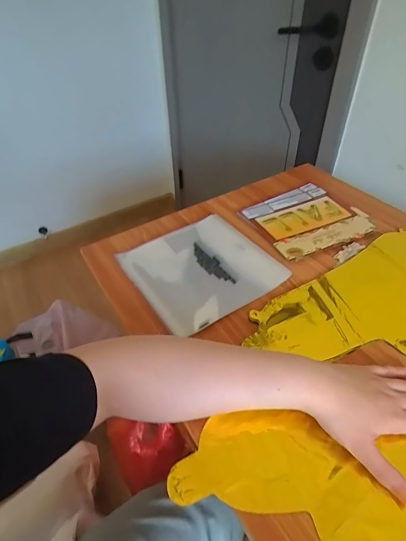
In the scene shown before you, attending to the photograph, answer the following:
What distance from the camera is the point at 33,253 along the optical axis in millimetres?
1646

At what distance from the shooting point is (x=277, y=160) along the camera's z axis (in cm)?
179.3

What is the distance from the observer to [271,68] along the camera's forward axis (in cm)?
133.1

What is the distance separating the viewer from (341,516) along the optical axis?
12.01 inches

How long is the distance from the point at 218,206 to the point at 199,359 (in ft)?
1.251

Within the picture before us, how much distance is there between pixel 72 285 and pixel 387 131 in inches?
57.47

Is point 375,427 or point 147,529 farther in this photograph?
point 147,529

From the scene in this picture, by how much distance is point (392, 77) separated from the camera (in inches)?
30.62

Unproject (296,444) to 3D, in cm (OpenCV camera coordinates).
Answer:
(9.8, 18.3, 35.4)

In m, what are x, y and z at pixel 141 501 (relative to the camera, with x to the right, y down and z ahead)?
(-0.093, 0.350, 0.507)

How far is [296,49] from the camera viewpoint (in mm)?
900

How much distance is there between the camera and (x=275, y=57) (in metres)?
1.252

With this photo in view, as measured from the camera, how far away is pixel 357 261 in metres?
0.541

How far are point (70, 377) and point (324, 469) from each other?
0.272m

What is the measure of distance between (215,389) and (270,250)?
0.280 m

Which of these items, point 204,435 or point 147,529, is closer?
point 204,435

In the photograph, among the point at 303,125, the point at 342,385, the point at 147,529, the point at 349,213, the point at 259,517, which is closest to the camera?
the point at 259,517

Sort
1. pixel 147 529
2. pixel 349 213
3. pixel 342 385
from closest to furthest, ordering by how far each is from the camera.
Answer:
pixel 342 385, pixel 147 529, pixel 349 213

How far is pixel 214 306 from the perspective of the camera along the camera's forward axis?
46.7 cm

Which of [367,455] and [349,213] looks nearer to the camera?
[367,455]

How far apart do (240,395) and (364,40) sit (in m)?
0.799

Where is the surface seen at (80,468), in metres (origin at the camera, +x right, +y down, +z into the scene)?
(-0.222, 0.359, 0.607)

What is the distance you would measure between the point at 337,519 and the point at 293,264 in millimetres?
332
